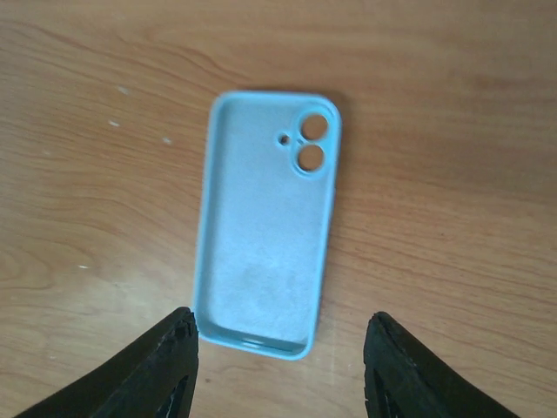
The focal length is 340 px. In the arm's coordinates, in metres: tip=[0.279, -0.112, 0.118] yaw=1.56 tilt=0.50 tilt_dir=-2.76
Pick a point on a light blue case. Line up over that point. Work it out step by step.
Light blue case: pixel (265, 208)
Where the gripper would land: (319, 260)
Error right in the image ≈ -0.032 m
Error up in the image ≈ 0.029 m
Image right, in the arm's axes = (cos(yaw), sin(yaw)) = (cos(1.56), sin(1.56)) = (0.011, 1.000)
Image up, in the arm's axes = (-sin(yaw), cos(yaw)) = (-1.000, 0.011)
Move = error right × image right + error up × image up = -0.032 × (0.011, 1.000) + 0.029 × (-1.000, 0.011) = (-0.029, -0.032) m
Target = tip + move = (0.279, -0.112) + (-0.029, -0.032) = (0.250, -0.144) m
Distance to move = √((-0.029)² + (-0.032)²) = 0.043 m
Already lined up (within 0.02 m)? 0.043 ≥ 0.02, so no
